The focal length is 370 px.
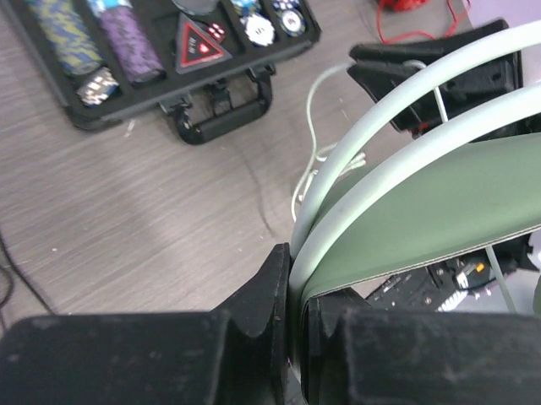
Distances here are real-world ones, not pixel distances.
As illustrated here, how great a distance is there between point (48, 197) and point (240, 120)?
0.237 meters

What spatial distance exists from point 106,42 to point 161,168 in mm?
148

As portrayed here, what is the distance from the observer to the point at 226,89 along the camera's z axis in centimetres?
47.1

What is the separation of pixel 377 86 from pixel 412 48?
4.1 centimetres

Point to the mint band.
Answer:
[486,186]

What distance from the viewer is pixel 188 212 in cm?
47.5

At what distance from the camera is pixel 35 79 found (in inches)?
16.58

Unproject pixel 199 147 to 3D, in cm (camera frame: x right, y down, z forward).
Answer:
(-9.0, -7.2, 48.5)

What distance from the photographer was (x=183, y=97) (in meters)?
0.435

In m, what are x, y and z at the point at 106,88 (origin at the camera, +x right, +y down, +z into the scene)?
(-0.166, -0.116, 0.386)

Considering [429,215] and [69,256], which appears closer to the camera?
[429,215]

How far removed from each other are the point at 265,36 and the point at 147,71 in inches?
6.39

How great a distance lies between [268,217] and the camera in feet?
1.690

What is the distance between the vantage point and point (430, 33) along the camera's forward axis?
2.140 ft

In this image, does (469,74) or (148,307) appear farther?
(148,307)

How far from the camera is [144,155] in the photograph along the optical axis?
0.459 metres

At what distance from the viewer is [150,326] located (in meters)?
0.035

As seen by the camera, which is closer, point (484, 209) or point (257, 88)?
point (484, 209)
